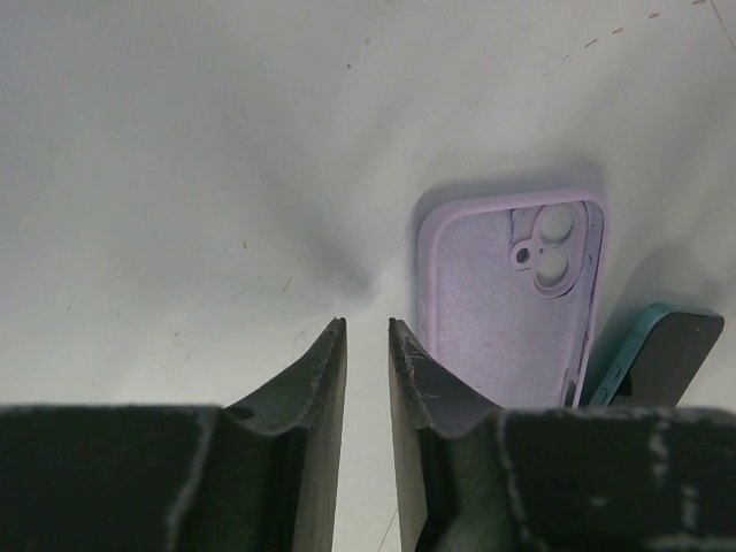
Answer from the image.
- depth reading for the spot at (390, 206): 15.3 centimetres
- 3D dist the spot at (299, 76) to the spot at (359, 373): 10.7 centimetres
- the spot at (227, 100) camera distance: 12.7 centimetres
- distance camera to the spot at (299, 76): 13.0 centimetres
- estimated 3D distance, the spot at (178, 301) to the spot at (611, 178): 16.6 centimetres
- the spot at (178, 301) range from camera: 14.4 centimetres
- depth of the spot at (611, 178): 17.5 centimetres
